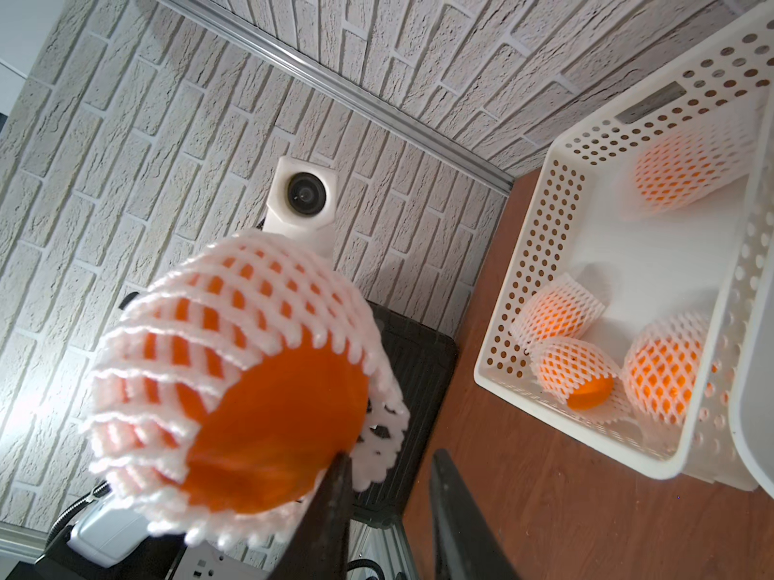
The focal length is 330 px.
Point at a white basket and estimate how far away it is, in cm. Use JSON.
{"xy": [710, 240], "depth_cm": 29.1}
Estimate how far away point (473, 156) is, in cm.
74.9
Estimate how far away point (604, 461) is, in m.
0.31
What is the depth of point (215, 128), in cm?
66.2
